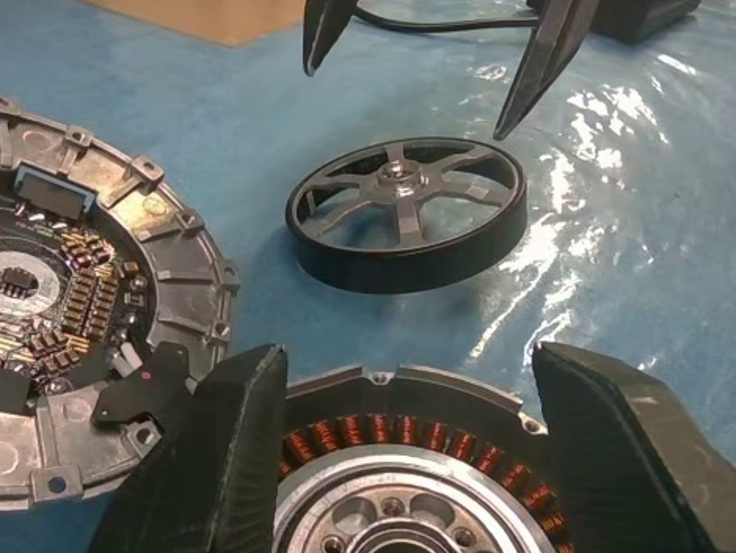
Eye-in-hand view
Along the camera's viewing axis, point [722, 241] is 28 centimeters out.
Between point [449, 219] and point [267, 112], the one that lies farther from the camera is point [267, 112].
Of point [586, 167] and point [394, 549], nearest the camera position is point [394, 549].
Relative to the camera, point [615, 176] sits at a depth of 31 centimeters.
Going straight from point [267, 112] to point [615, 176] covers 18 centimeters.
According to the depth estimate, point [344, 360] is 19 centimeters from the camera.
